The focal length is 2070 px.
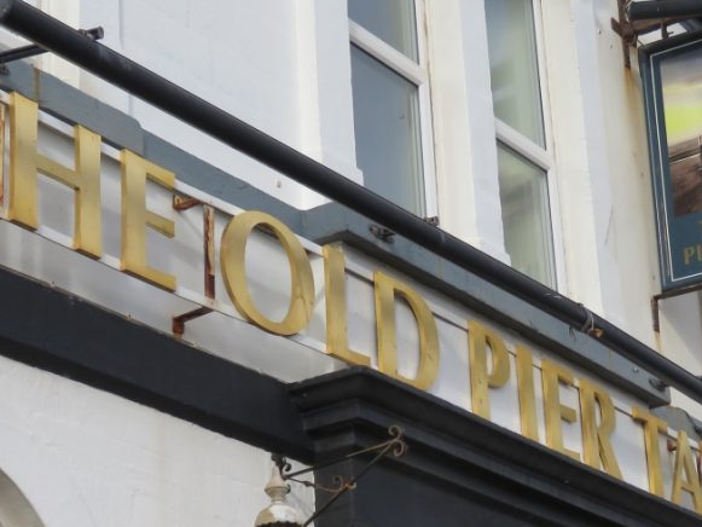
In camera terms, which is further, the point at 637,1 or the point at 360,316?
the point at 637,1

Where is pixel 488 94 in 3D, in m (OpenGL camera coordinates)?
(0.64, 0.78, -9.64)

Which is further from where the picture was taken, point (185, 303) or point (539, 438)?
point (539, 438)

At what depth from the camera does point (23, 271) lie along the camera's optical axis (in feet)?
21.4

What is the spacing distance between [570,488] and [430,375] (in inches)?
36.0

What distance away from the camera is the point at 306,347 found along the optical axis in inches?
300

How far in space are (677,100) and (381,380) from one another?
13.2 feet

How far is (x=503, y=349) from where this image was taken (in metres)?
8.58

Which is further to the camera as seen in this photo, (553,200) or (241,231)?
(553,200)

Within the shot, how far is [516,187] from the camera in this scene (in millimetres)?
10097

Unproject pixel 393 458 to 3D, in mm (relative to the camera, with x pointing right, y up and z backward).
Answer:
(156, -718, -7612)

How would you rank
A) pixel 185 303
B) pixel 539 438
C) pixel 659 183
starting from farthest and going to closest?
pixel 659 183, pixel 539 438, pixel 185 303

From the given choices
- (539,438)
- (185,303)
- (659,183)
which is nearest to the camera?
(185,303)

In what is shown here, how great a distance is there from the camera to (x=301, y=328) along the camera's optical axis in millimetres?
7356

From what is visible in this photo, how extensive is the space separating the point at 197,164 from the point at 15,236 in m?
1.05

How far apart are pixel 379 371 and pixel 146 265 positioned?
3.81 ft

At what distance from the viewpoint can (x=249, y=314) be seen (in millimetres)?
7092

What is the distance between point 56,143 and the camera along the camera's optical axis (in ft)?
22.3

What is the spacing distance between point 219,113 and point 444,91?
2714mm

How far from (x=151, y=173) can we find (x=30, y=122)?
62cm

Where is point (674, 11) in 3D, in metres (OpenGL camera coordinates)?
(1.72, 1.34, -11.00)

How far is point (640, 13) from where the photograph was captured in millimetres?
11166

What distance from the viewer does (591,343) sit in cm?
958
